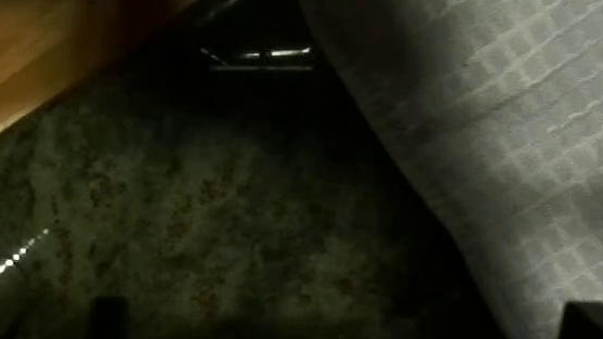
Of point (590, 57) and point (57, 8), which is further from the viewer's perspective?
point (57, 8)

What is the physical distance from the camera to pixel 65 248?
414 mm

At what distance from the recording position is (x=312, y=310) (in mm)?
430

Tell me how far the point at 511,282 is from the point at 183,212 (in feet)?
0.55

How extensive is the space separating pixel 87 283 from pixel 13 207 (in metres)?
0.06

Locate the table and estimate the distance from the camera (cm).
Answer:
(184, 211), 41.8 cm

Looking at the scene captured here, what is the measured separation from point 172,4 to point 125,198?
944 mm

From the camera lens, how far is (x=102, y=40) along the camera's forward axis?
130.1 cm

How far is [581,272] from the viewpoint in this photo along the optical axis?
41.3 centimetres

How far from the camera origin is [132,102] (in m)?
0.41

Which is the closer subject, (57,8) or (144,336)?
(144,336)

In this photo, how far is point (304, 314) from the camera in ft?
1.41

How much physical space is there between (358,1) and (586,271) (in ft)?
0.57

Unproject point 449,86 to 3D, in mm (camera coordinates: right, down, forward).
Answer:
(72, -41, 418)

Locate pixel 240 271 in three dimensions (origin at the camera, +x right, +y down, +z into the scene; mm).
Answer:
(-33, 55, 424)

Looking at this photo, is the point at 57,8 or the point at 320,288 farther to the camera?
the point at 57,8

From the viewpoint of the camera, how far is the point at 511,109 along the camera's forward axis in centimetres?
42.3

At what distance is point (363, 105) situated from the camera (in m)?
0.41
